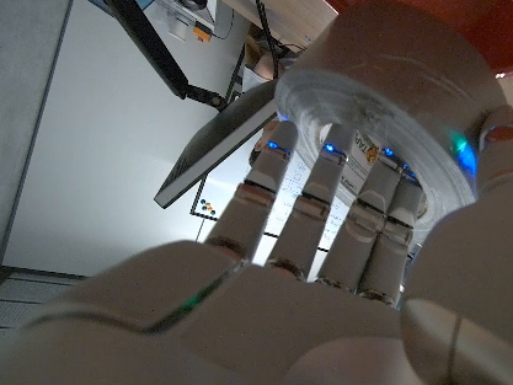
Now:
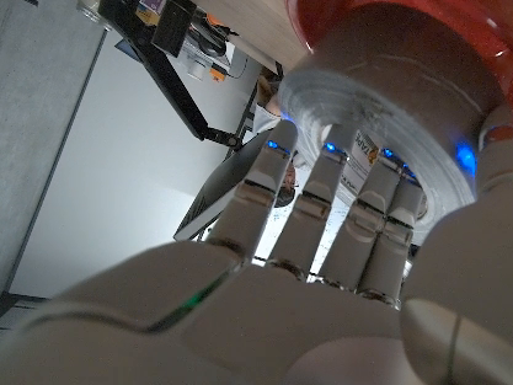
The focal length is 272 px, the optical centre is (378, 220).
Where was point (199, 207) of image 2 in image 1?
[182, 165]
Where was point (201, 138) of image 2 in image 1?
[181, 96]
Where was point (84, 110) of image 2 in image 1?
[60, 73]
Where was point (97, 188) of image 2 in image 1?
[83, 158]
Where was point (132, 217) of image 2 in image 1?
[122, 188]
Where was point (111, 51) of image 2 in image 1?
[83, 4]
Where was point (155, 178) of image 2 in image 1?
[143, 148]
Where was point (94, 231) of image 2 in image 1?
[84, 203]
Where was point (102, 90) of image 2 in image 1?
[78, 51]
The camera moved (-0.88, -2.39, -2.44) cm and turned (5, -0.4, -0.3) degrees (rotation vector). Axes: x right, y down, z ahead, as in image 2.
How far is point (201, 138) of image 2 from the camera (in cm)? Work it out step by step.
In image 1: (181, 96)
Lens distortion: small, but non-square pixels can throw off triangulation
Estimated depth ≈ 72.8 cm
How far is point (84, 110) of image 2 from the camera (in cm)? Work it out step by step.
In image 1: (60, 73)
Lens distortion: small, but non-square pixels can throw off triangulation
Estimated depth ≈ 155.6 cm
